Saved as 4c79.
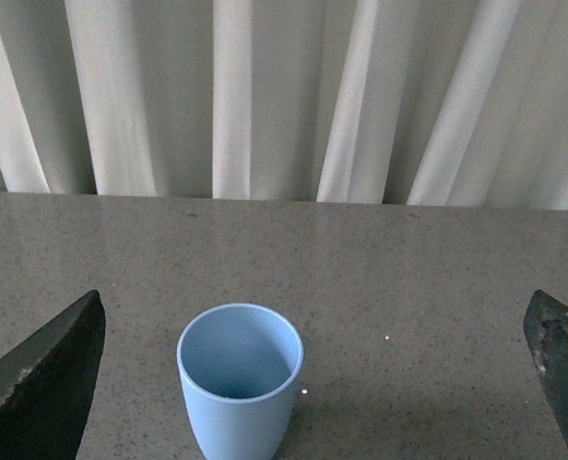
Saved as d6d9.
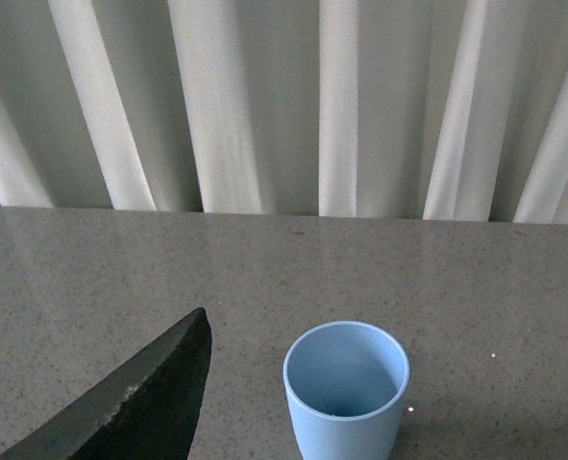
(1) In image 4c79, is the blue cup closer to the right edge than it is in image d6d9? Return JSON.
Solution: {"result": "no"}
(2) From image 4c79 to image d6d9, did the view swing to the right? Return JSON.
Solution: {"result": "no"}
